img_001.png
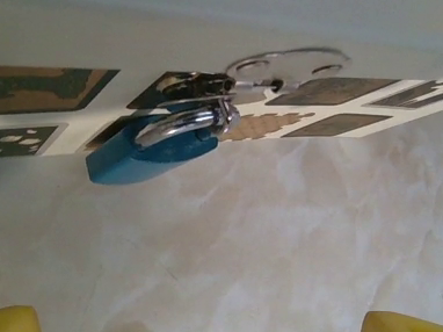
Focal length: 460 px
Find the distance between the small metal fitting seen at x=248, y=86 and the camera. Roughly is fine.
Close to 9 cm.

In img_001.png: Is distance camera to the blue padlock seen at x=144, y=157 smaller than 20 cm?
Yes

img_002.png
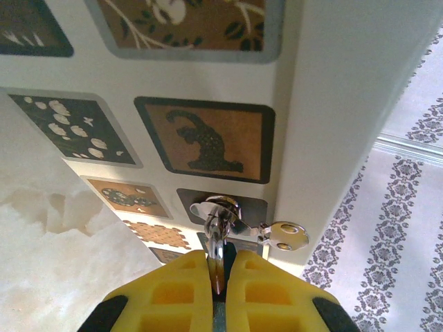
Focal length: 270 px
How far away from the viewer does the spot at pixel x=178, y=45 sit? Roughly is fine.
It's about 4 cm away.

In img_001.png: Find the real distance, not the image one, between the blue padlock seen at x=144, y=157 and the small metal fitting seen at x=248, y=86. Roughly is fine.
Just about 3 cm.

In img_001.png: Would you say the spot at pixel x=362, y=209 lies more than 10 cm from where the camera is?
Yes

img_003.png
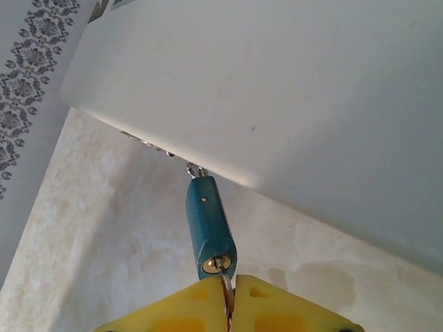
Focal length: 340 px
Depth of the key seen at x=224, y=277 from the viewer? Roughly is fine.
The camera is 9 cm from the key seen at x=224, y=277.

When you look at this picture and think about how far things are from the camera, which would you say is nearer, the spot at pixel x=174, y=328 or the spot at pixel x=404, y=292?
Should be the spot at pixel x=174, y=328.

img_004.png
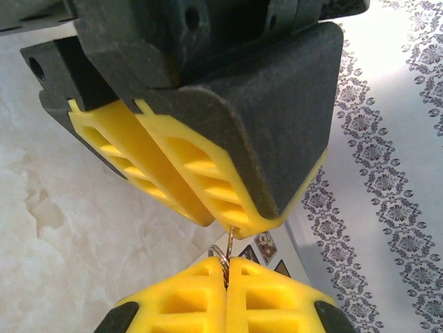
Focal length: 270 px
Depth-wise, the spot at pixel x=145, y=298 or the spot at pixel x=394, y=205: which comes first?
That's the spot at pixel x=145, y=298.

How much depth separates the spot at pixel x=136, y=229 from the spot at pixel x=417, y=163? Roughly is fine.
Something like 15 cm.

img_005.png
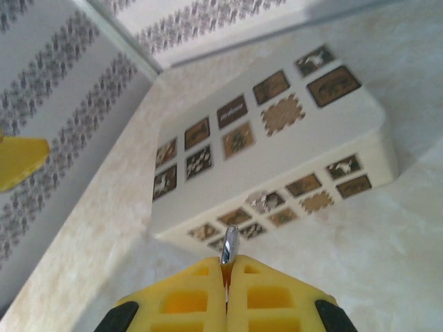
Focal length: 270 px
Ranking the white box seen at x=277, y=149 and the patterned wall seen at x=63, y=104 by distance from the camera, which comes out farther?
The patterned wall is farther.

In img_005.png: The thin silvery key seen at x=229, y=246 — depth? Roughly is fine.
Close to 9 cm.

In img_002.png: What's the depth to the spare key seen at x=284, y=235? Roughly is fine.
Roughly 8 cm.

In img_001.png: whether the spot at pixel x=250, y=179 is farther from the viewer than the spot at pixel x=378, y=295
No

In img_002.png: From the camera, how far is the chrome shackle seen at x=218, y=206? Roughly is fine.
Around 8 cm.

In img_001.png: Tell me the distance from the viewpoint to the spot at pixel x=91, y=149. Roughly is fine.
Its depth is about 12 cm.

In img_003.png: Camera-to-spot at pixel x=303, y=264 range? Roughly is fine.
Close to 14 cm.

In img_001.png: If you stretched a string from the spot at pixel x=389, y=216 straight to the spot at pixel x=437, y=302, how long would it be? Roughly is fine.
I'd say 4 cm.

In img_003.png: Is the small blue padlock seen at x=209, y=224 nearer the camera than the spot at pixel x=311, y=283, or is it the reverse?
The nearer one is the small blue padlock seen at x=209, y=224.

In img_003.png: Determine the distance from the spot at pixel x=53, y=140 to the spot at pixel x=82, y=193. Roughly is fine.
30 cm or so.

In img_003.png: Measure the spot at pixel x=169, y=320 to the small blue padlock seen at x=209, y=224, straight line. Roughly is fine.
It comes to 3 cm.

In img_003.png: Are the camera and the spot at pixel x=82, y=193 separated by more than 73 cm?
No

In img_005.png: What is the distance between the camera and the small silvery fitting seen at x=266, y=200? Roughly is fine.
Approximately 25 cm.

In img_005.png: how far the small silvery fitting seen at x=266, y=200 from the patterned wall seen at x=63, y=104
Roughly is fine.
Roughly 63 cm.

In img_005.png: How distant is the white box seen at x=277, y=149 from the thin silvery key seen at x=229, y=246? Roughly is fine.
The distance is about 17 cm.

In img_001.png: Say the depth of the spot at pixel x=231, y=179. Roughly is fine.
I'd say 15 cm.

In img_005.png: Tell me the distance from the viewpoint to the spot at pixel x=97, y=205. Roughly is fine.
Approximately 57 cm.

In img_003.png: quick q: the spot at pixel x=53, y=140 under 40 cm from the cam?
No

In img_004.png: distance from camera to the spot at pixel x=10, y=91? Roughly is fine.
I'd estimate 27 cm.

